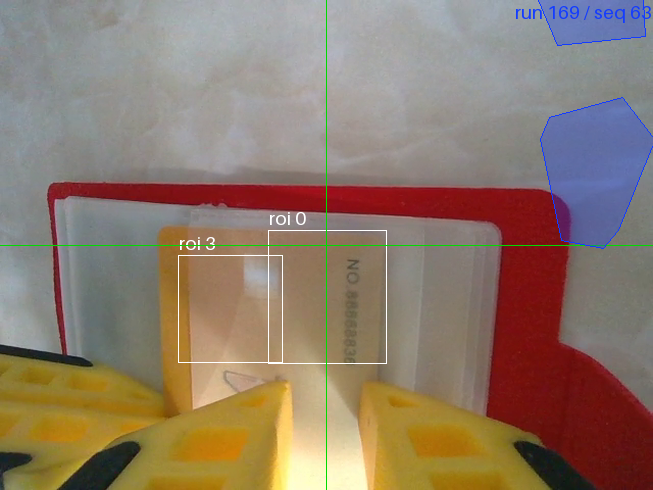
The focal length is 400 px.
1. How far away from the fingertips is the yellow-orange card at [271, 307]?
Around 0.026m, I'd say.
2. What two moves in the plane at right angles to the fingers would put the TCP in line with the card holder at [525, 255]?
I'd say 0.038m right and 0.037m up.
